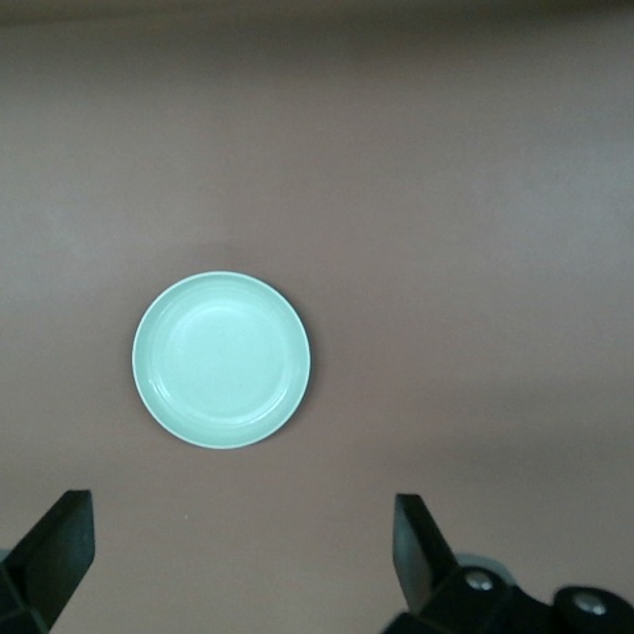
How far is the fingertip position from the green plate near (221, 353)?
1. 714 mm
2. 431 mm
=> 2
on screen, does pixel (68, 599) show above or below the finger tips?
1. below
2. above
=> 1
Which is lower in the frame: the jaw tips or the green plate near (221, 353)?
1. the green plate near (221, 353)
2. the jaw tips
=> 2
